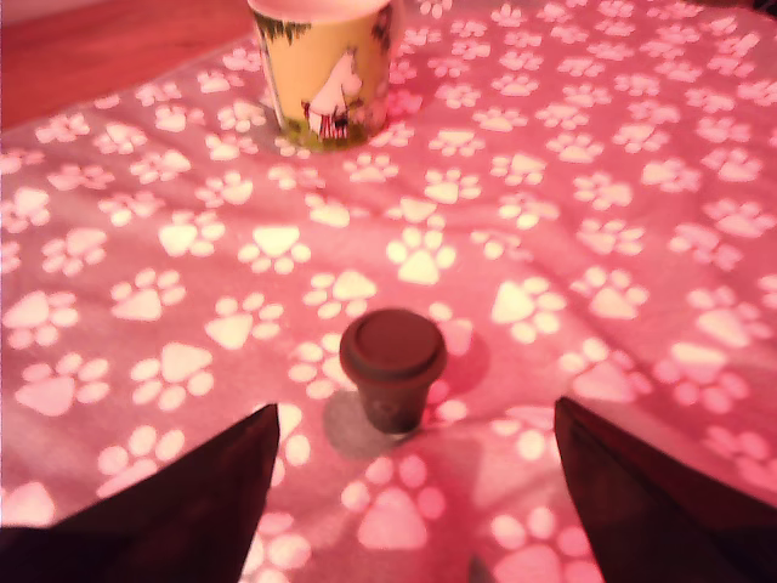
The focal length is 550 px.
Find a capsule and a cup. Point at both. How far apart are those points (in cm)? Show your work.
Capsule: at (393, 368), depth ≈ 17.3 cm
Cup: at (323, 71), depth ≈ 30.3 cm
Offset across the image ≈ 15.2 cm
Depth offset = 30.3 - 17.3 = 13.0 cm
Total distance = sqrt(offset across the image^2 + depth offset^2) = sqrt(15.2^2 + 13.0^2) = 20.0 cm
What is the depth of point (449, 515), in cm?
17.7
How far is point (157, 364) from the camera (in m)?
0.225
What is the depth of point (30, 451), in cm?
19.7
